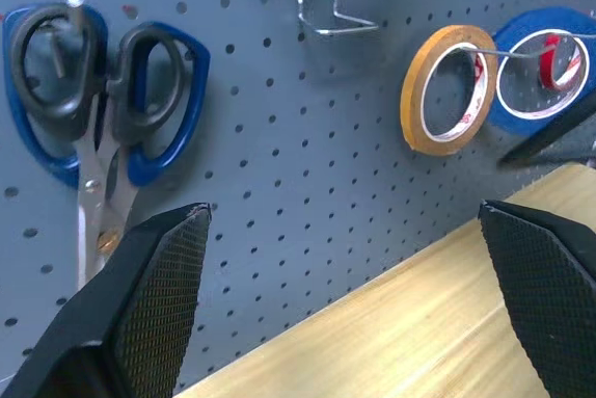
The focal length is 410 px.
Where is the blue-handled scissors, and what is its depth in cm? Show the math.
Position in the image: (104, 120)
Opposite edges: (33, 154), (205, 88)
Apparent size = sqrt((205 - 33)^2 + (154 - 88)^2) = 184 px
Real size: about 8.5 cm
Distance from the camera = focal length * real size / apparent size = 410 * 8.5 / 184 = 18.9 cm
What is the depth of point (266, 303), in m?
0.345
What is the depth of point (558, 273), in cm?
7.4
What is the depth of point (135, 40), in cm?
18.1
